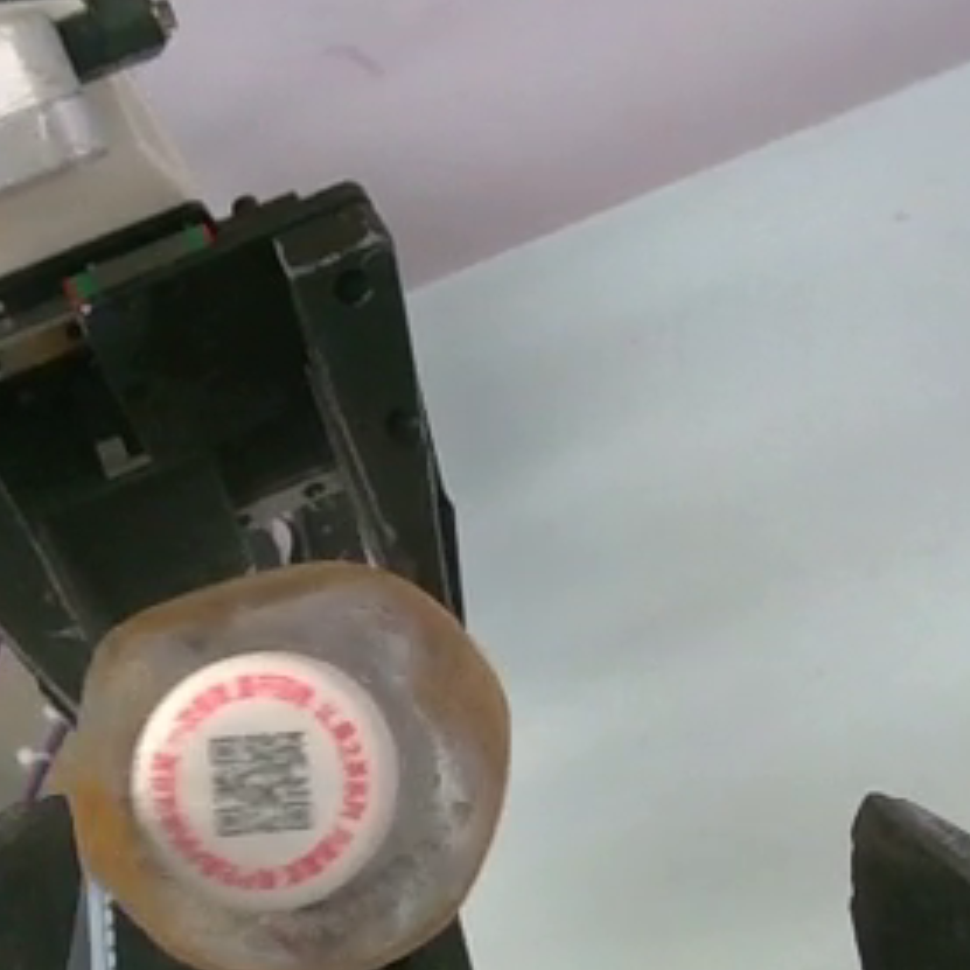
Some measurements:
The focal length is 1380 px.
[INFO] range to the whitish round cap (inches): 6.2
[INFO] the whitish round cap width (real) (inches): 1.2
